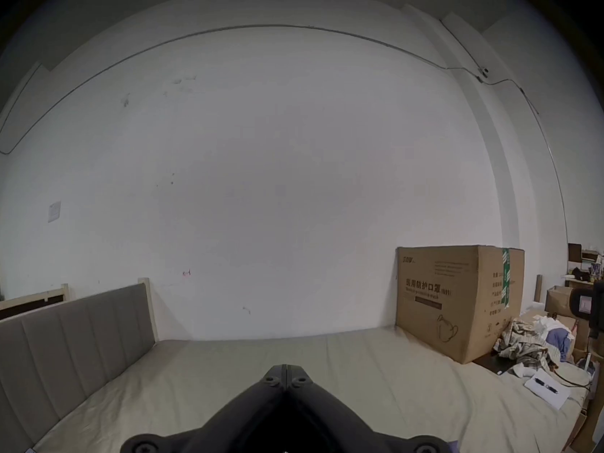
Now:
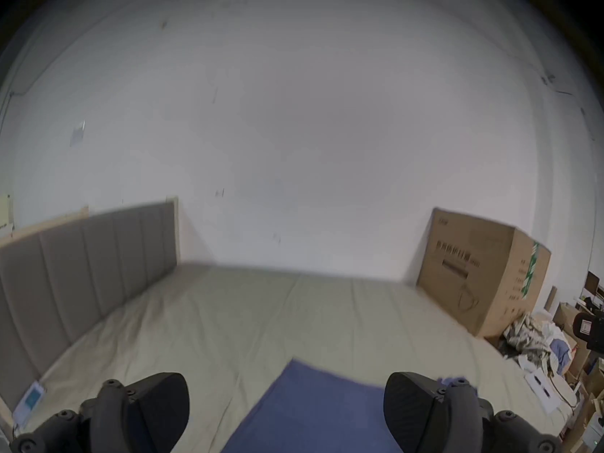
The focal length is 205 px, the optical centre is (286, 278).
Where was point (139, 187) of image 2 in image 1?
[113, 267]
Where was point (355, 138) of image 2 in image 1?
[306, 198]
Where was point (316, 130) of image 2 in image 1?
[268, 198]
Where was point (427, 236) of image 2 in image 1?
[395, 276]
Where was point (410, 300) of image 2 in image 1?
[388, 345]
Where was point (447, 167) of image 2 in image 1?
[401, 203]
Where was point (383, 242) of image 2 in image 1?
[351, 293]
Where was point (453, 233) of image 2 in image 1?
[419, 267]
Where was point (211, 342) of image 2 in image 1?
[186, 420]
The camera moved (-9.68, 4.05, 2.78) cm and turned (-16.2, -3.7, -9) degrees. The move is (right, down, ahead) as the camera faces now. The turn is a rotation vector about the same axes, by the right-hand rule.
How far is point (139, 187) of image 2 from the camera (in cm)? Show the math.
In image 1: (113, 267)
Lens distortion: too large to triangulate
Depth by eye ≈ 97.8 cm
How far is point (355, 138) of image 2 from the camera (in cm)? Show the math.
In image 1: (306, 198)
Lens distortion: too large to triangulate
Depth by eye ≈ 88.5 cm
